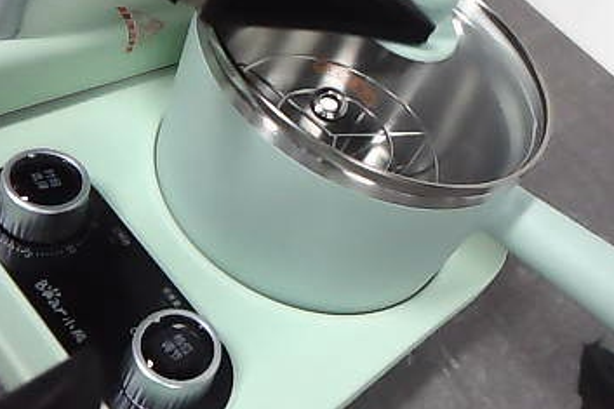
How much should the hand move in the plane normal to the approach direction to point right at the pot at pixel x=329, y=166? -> The gripper should go 0.005 meters left and 0.022 meters down.
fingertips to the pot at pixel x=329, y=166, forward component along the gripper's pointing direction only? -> 0.158 meters.
